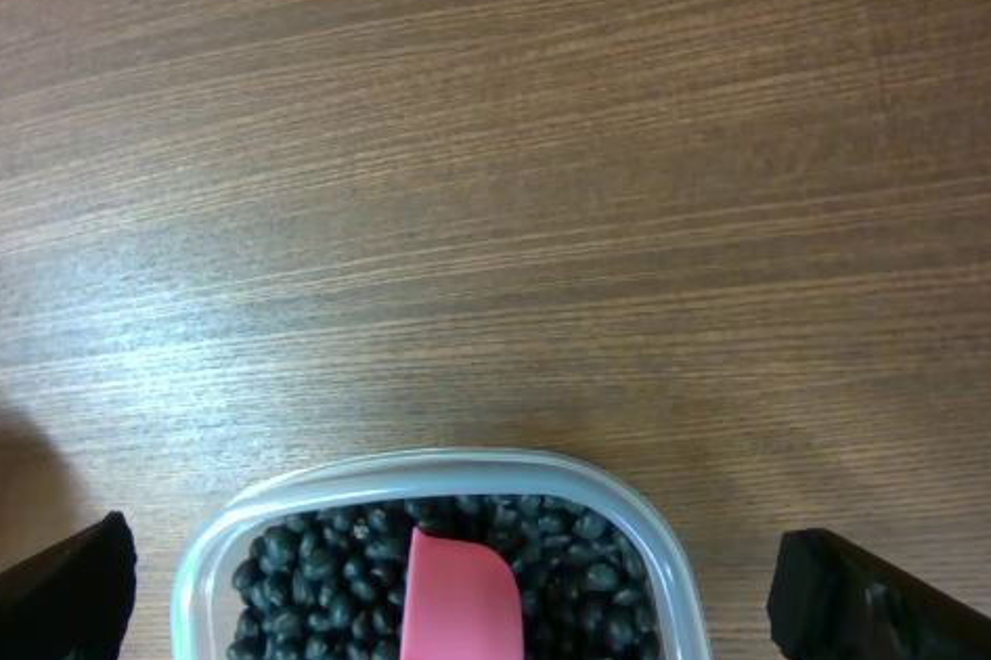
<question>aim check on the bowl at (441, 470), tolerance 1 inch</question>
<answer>No</answer>
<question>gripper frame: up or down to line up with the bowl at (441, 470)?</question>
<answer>down</answer>
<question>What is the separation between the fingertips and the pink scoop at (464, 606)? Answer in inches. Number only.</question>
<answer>4.3</answer>
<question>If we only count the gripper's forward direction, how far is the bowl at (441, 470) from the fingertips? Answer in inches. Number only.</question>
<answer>3.5</answer>
